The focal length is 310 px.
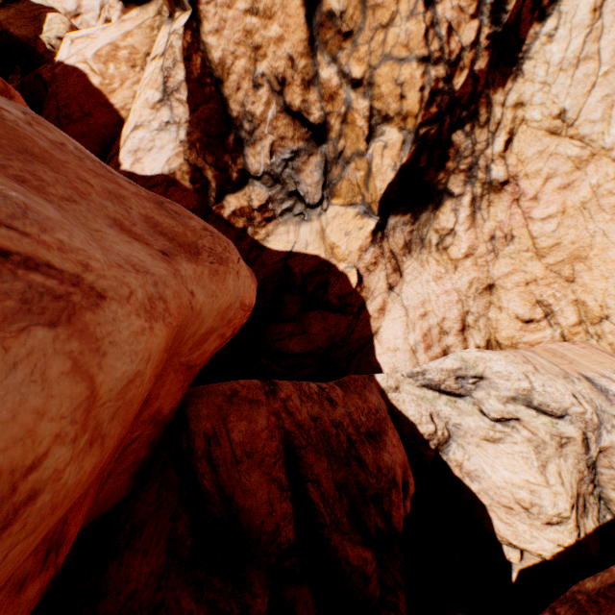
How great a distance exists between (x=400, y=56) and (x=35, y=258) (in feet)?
44.8

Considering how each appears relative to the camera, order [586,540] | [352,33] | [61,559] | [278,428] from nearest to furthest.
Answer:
[61,559]
[278,428]
[586,540]
[352,33]

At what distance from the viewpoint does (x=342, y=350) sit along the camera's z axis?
12711 millimetres

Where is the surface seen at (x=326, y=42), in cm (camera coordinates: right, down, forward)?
(74, -1040, 1208)

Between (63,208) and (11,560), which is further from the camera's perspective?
(63,208)

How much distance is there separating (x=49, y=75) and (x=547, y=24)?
23520 mm

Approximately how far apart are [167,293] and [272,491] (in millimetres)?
5248

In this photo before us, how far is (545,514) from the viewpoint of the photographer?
367 inches

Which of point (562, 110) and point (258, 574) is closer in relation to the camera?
point (258, 574)

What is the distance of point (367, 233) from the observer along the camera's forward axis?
1395 cm

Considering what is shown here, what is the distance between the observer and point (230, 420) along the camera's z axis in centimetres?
820

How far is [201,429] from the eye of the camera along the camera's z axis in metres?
8.00

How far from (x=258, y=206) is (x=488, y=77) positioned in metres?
11.1

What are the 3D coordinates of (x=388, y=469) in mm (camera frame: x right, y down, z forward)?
(2170, 4328, 8219)

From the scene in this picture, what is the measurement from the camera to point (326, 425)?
8.74 meters

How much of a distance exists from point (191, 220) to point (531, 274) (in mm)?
13626

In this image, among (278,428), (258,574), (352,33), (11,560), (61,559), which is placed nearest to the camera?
(11,560)

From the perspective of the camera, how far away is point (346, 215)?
47.6ft

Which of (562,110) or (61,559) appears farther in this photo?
(562,110)

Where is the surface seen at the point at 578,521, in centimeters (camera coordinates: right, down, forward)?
(833, 656, 944)

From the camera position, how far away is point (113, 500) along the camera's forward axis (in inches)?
240

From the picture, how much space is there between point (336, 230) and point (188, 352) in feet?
33.3

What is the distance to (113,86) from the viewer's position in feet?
52.4
